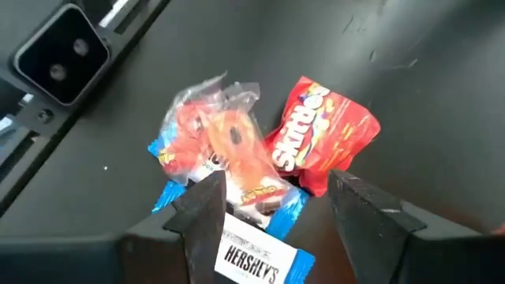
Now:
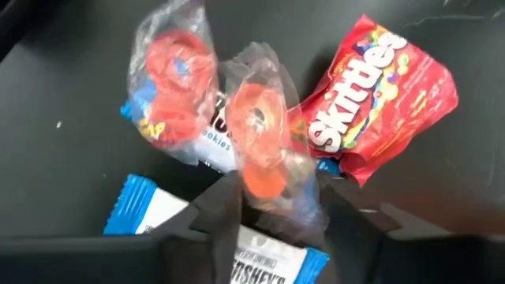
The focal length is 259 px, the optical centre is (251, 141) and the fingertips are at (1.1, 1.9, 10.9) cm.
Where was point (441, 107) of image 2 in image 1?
[366, 133]
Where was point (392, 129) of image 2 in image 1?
[330, 150]
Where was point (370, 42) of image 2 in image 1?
[308, 93]
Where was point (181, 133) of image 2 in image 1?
[186, 162]
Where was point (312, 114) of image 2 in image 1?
[273, 145]
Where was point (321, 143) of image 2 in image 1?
[281, 165]
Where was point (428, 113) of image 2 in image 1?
[357, 137]
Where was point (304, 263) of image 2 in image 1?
[295, 260]
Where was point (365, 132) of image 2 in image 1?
[310, 153]
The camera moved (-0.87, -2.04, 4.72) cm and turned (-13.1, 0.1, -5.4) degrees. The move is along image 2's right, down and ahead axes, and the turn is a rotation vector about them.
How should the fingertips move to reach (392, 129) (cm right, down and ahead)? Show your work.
Match in image 1: (330, 150)
Lens distortion: small
Without the rotation = (330, 150) rotated by (13.1, -0.1, 5.4) degrees = (332, 98)
Disparity in x = 332 − 392 = -60 px
Pixels from centre = 332 − 251 = 81 px
Depth = (focal length × move right − pixels from centre × move ahead) / disparity = (259 × (-0.87) − 81 × 4.72) / (-60) = (-225.33 − 382.32) / (-60) = -607.65 / (-60) = 10.1 cm
Right of the camera = (x − centre x) × depth / focal length = (392 − 251) × 10.1 / 259 = 5.5 cm
Down from the camera = (y − centre y) × depth / focal length = (129 − 141) × 10.1 / 259 = -0.5 cm
From the fingertips = (right, down, depth) − fingertips = (5.5, -0.5, 10.1) − (1.1, 1.9, 10.9) = (4.4, -2.4, -0.8) cm
If I closed now, would that point be between the fingertips? no
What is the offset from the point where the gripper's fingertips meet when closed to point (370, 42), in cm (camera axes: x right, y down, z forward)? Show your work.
Match in image 1: (308, 93)
Lens distortion: small
Without the rotation = (308, 93) rotated by (13.1, -0.1, 5.4) degrees = (319, 34)
Disparity in x = 319 − 370 = -51 px
Pixels from centre = 319 − 251 = 68 px
Depth = (focal length × move right − pixels from centre × move ahead) / disparity = (259 × (-0.87) − 68 × 4.72) / (-51) = (-225.33 − 320.96) / (-51) = -546.29 / (-51) = 10.7 cm
Right of the camera = (x − centre x) × depth / focal length = (370 − 251) × 10.7 / 259 = 4.9 cm
Down from the camera = (y − centre y) × depth / focal length = (42 − 141) × 10.7 / 259 = -4.1 cm
From the fingertips = (right, down, depth) − fingertips = (4.9, -4.1, 10.7) − (1.1, 1.9, 10.9) = (3.8, -6.0, -0.2) cm
If I closed now, would that point be between the fingertips? no
